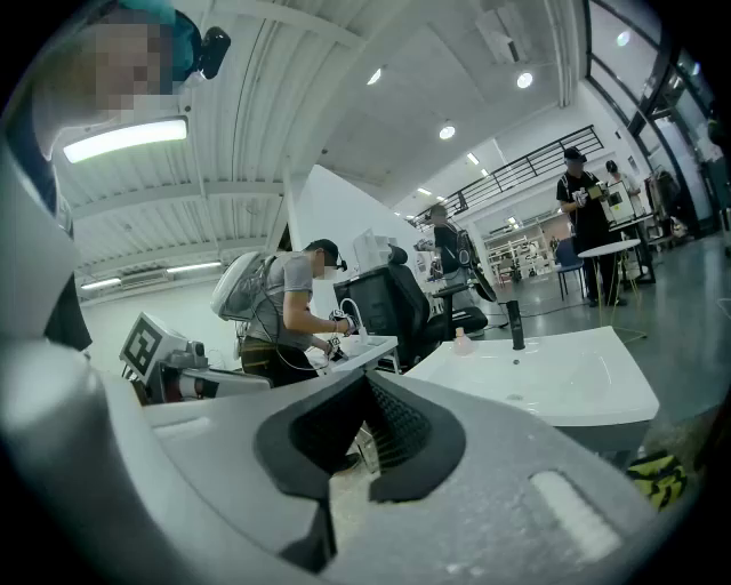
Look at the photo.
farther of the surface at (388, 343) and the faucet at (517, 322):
The surface at (388, 343)
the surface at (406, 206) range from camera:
23 feet
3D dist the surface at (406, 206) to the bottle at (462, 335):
25 feet
